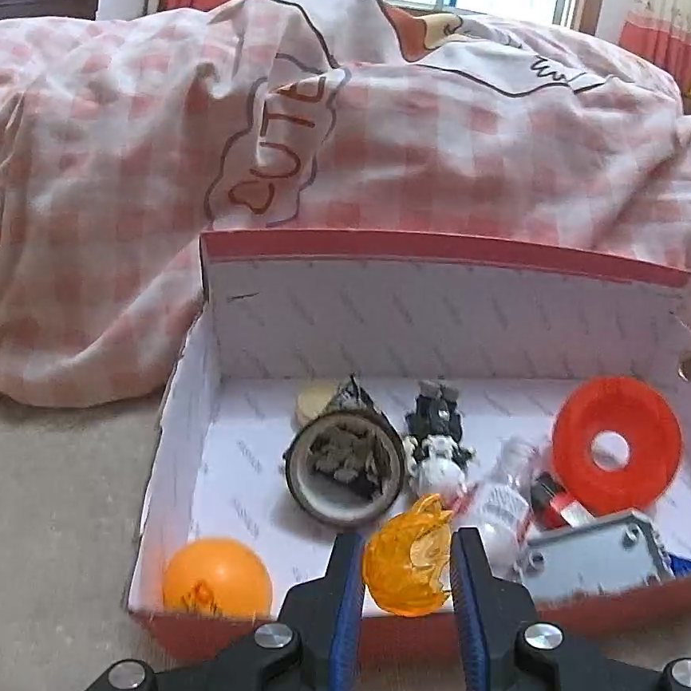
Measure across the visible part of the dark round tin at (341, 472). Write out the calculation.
Real size ~ 5.0 cm
Edge pixels: (304, 510), (391, 423)
Apparent size = sqrt((391 - 304)**2 + (510 - 423)**2) = 123 px
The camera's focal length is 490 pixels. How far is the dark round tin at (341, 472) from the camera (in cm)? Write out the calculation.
Distance = focal length * real size / apparent size = 490 * 5.0 / 123 = 19.9 cm
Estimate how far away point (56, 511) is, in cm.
18.7
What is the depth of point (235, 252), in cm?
21.2
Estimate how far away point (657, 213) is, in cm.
25.8
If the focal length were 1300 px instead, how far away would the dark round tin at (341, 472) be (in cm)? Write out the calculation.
Distance = focal length * real size / apparent size = 1300 * 5.0 / 123 = 52.8 cm
